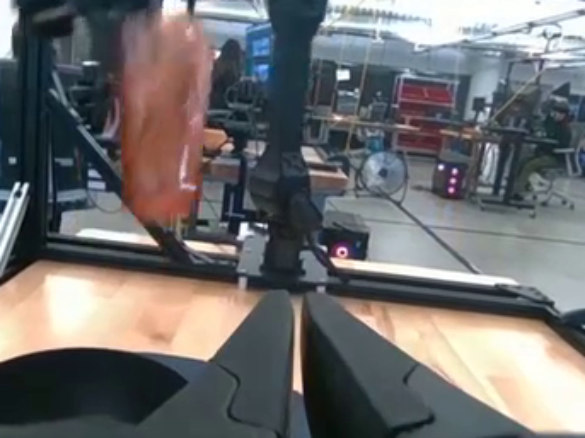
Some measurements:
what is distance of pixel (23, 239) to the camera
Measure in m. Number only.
0.8
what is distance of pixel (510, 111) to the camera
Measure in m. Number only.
5.2
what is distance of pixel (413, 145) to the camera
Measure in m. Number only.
5.3
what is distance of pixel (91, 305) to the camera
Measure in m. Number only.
0.6
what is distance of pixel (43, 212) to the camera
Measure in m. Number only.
0.8
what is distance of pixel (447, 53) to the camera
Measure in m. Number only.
5.1
